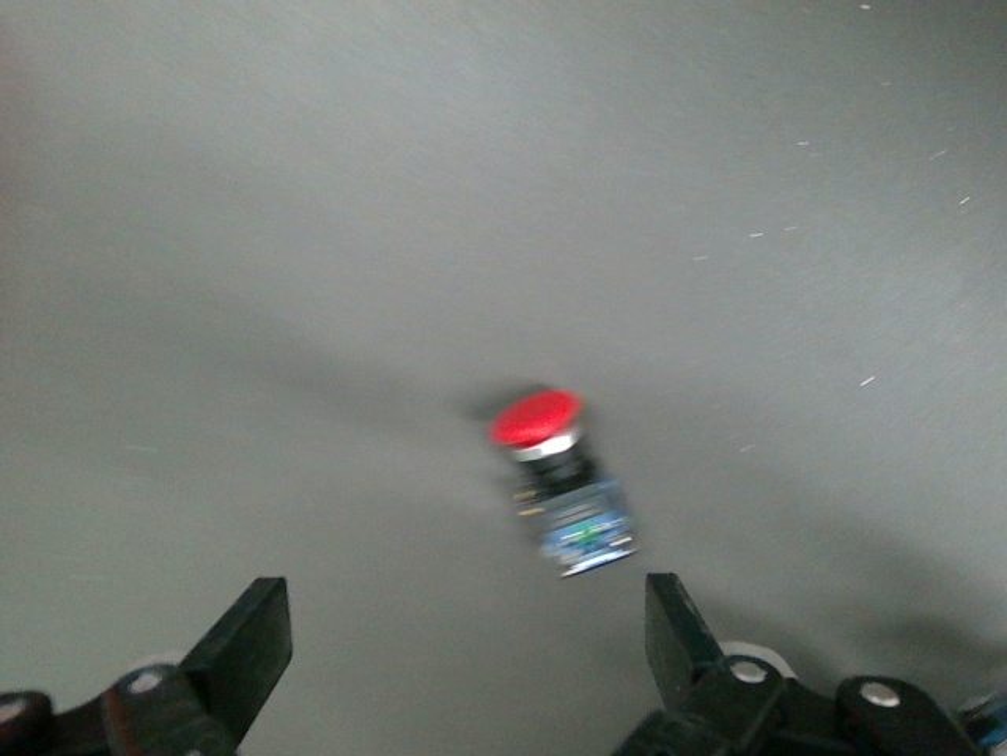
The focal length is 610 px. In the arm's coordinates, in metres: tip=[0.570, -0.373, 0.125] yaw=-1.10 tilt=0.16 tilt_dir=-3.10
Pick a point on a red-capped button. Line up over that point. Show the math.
Red-capped button: at (537, 418)
Where the gripper would land: (504, 451)
Error right in the picture ≈ 0.016 m
Error up in the picture ≈ 0.024 m
Picture right, in the arm's axes = (cos(yaw), sin(yaw)) = (cos(-1.10), sin(-1.10)) = (0.454, -0.891)
Picture up, in the arm's axes = (-sin(yaw), cos(yaw)) = (0.891, 0.454)
Move = error right × picture right + error up × picture up = 0.016 × (0.454, -0.891) + 0.024 × (0.891, 0.454) = (0.029, -0.003) m
Goal = tip + move = (0.570, -0.373) + (0.029, -0.003) = (0.599, -0.376) m
Distance to move = √(0.029² + (-0.003)²) = 0.029 m
Lined up before moving (within 0.02 m)? 0.029 ≥ 0.02, so no
